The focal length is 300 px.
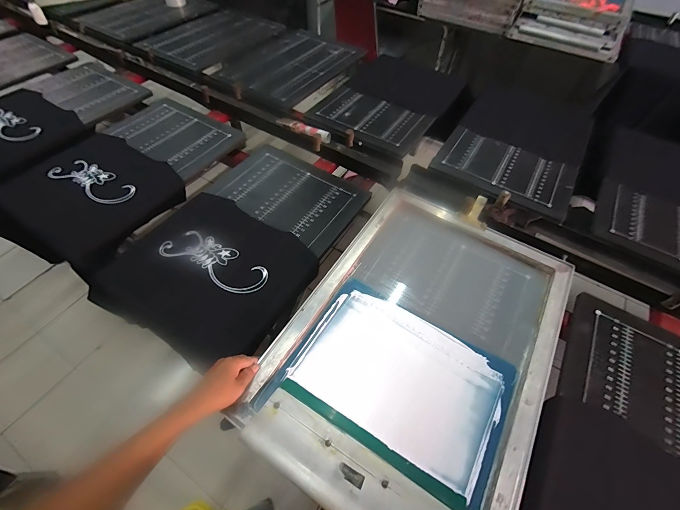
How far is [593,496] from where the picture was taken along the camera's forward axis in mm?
508

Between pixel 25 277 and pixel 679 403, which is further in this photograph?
pixel 25 277

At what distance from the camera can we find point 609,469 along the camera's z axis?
1.694 feet

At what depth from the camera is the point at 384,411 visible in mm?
543

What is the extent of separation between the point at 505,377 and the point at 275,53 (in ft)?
4.636

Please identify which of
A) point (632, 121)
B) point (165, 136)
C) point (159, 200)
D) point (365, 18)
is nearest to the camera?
point (159, 200)

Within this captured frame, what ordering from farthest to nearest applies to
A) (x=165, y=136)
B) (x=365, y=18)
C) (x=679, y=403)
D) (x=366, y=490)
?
(x=365, y=18)
(x=165, y=136)
(x=679, y=403)
(x=366, y=490)

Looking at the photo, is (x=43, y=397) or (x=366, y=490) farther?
(x=43, y=397)

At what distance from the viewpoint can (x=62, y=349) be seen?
1.368 m

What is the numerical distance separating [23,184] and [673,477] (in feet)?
5.018

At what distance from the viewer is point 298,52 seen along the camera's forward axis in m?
1.258

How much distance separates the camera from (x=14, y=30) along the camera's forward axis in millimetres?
1340

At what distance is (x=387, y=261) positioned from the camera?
708 millimetres

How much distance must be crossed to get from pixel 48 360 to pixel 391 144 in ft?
5.707

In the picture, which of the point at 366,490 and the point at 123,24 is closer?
the point at 366,490

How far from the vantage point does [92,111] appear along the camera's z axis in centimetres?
101.2

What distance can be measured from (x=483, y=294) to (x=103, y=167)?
1063 mm

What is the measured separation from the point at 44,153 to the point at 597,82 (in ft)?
8.145

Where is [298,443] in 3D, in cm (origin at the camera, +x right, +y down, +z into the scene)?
(-6.4, 29.5, 46.6)

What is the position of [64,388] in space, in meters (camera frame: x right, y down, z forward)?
(-1.165, 0.564, 1.258)

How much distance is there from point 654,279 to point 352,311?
0.674 metres

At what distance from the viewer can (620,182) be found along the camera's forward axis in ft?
2.825

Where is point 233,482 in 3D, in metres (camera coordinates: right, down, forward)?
(-0.373, 0.795, 1.042)
